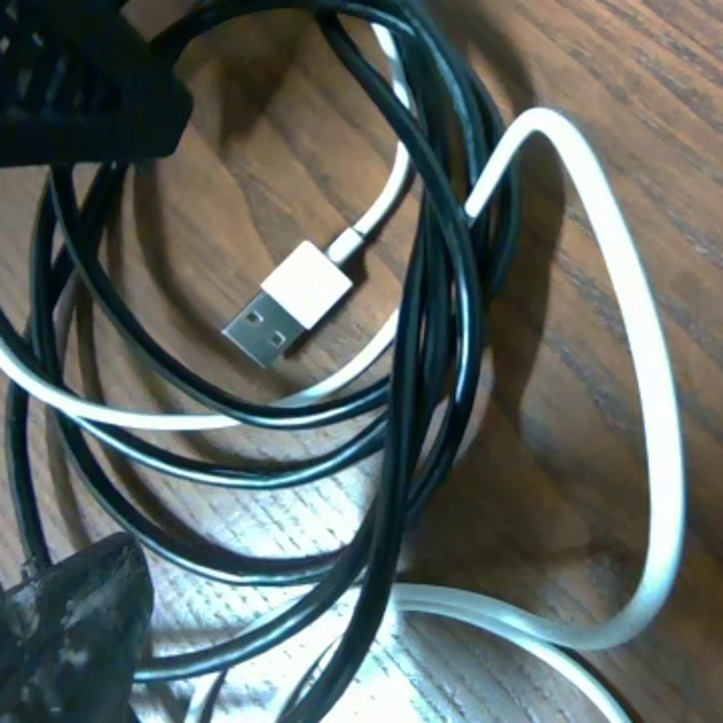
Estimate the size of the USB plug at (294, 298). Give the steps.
Actual size ≈ 2.7 cm
Edges: (246, 350), (330, 261)
Size in the image = √((330 - 246)² + (350 - 261)²) = 122 px
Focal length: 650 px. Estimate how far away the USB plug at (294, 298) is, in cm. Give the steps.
Distance = focal length × actual size / size in the image = 650 × 2.7 / 122 = 14.4 cm
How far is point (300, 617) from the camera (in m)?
0.12
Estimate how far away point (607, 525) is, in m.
0.12
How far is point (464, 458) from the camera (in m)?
0.13
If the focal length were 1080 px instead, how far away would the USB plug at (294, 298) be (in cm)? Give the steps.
Distance = focal length × actual size / size in the image = 1080 × 2.7 / 122 = 23.9 cm
